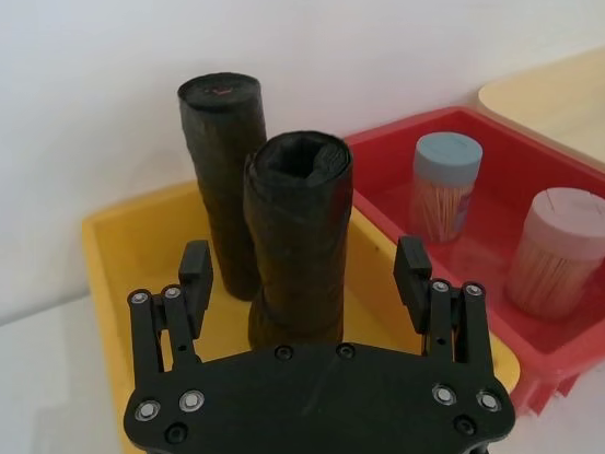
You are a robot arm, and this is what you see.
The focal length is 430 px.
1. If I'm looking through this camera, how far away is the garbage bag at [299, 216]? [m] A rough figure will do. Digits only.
0.18
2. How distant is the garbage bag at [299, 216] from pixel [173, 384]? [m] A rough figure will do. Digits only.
0.08
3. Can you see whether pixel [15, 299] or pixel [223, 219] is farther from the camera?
pixel [15, 299]
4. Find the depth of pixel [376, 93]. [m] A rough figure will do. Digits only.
0.39
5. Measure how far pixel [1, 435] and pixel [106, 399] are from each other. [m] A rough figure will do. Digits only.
0.06
